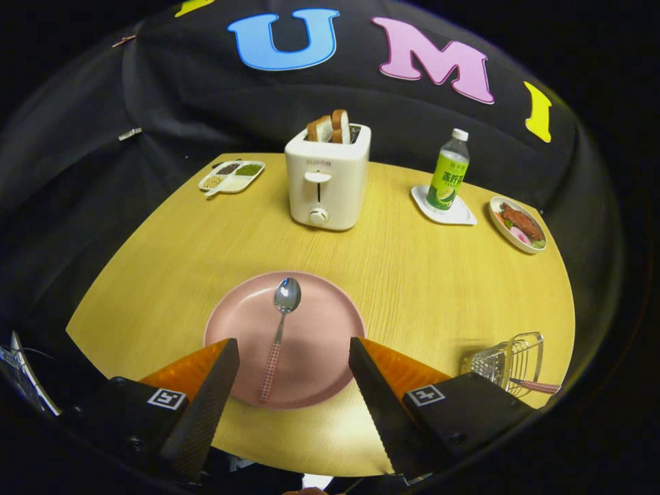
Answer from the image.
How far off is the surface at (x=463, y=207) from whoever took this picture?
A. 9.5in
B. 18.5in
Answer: B
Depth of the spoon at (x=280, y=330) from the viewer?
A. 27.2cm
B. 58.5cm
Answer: A
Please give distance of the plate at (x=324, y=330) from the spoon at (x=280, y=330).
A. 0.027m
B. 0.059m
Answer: B
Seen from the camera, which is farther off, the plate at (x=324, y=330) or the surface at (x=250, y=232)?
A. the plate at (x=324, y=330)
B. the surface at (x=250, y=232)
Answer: B
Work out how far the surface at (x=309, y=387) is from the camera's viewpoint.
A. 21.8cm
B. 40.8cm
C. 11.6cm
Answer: A
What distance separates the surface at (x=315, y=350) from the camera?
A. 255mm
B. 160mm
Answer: A
